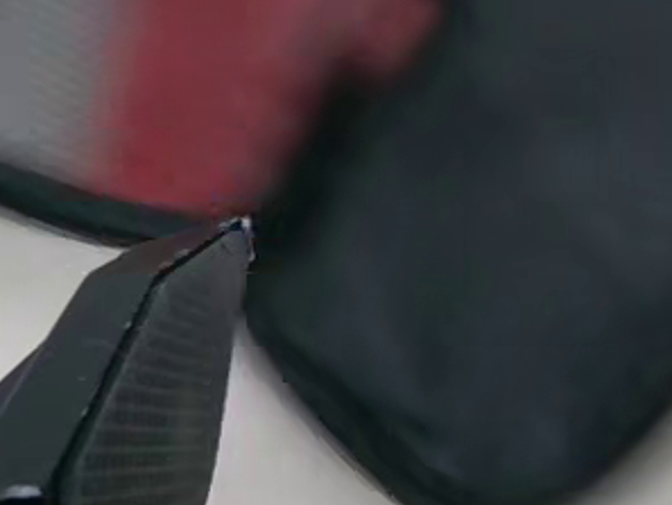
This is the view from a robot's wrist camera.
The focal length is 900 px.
Which one is farther, camera-wise: point x=485, y=478 or point x=14, y=401?
A: point x=14, y=401
B: point x=485, y=478
B
Is point x=483, y=476 at less than 10 cm from the camera?
A: Yes
B: No
B
Point x=109, y=334 — depth?
A: 7.6 cm
B: 16.1 cm
A
Estimate how far from the lens point x=75, y=336 is.
A: 7.7 cm
B: 3.9 cm
C: 15.1 cm
A
How far back from the lens is point x=408, y=497?
A: 38.0 cm
B: 21.5 cm
B
Give me the depth of point x=532, y=503.
A: 21.6 cm
B: 33.7 cm
C: 52.5 cm
A
How far are point x=75, y=336 and point x=532, y=503 from each other?
A: 10.4 cm
B: 40.9 cm
C: 16.4 cm
D: 25.9 cm
C
